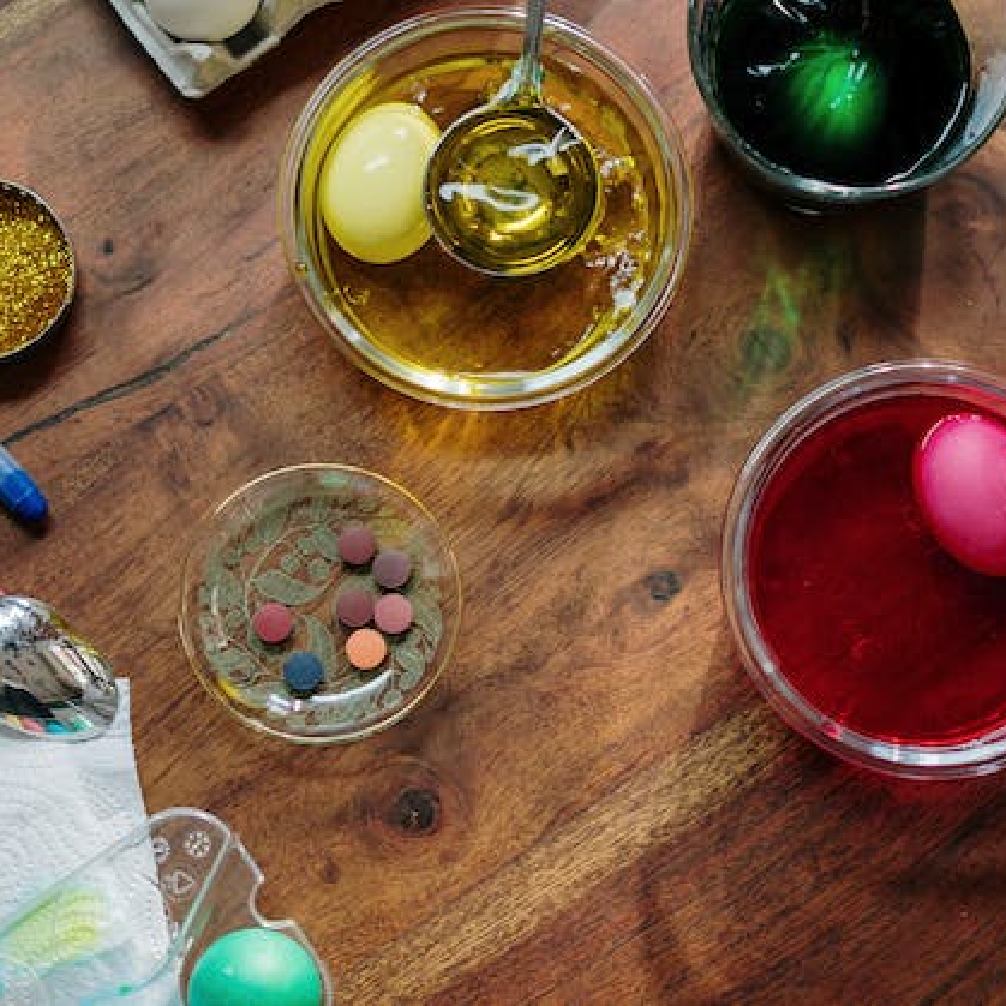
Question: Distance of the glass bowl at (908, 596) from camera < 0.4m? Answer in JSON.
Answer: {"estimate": false}

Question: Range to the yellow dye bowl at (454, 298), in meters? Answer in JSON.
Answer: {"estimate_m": 0.776}

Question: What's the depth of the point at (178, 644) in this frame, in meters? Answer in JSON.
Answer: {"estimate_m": 0.760}

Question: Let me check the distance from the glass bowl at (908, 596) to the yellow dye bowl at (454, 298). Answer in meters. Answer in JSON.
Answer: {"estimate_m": 0.185}

